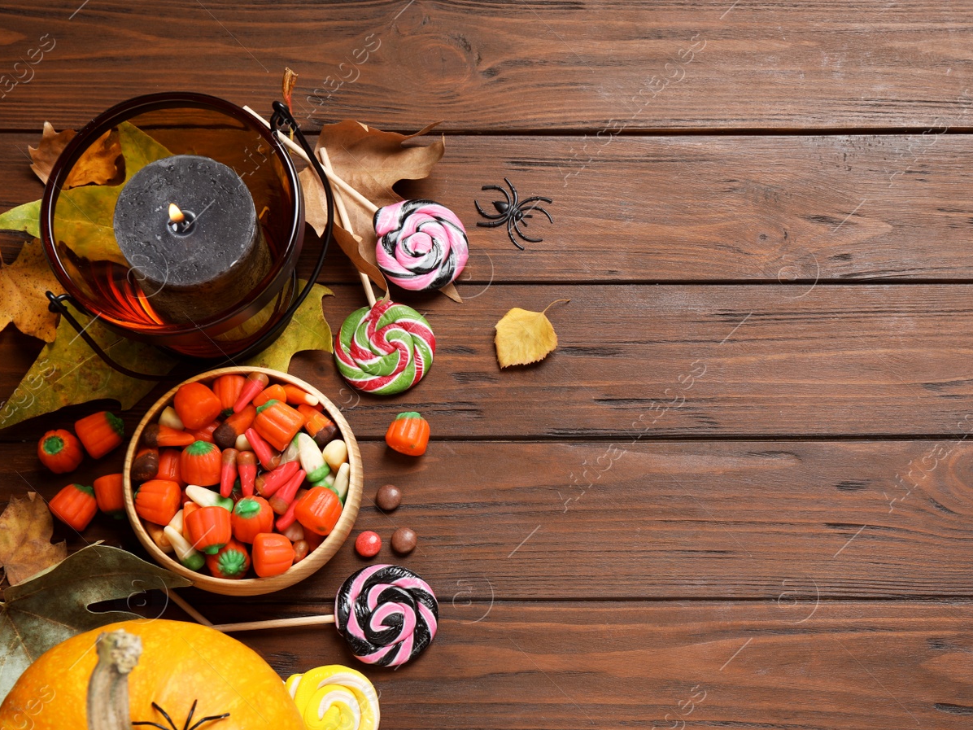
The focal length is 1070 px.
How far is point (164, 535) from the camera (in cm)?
51.7
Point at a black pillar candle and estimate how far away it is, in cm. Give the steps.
Position in the image: (193, 241)
Endpoints: (160, 160), (219, 312)
Size in the image = sqrt((219 - 160)^2 + (312 - 160)^2) = 163 px
True size ≈ 7.5 cm
Distance = focal length * true size / size in the image = 1070 * 7.5 / 163 = 49.2 cm
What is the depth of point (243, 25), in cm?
59.6
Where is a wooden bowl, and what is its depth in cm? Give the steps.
Position in the image: (294, 569)
Endpoints: (125, 494), (359, 501)
Size in the image = sqrt((359 - 125)^2 + (501 - 494)^2) = 234 px
True size ≈ 11.4 cm
Distance = focal length * true size / size in the image = 1070 * 11.4 / 234 = 52.1 cm
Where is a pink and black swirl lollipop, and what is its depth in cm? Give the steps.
Position in the image: (386, 614)
Endpoints: (340, 588), (433, 638)
Size in the image = sqrt((433 - 340)^2 + (638 - 588)^2) = 106 px
True size ≈ 5.3 cm
Distance = focal length * true size / size in the image = 1070 * 5.3 / 106 = 53.5 cm
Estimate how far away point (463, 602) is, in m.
0.561
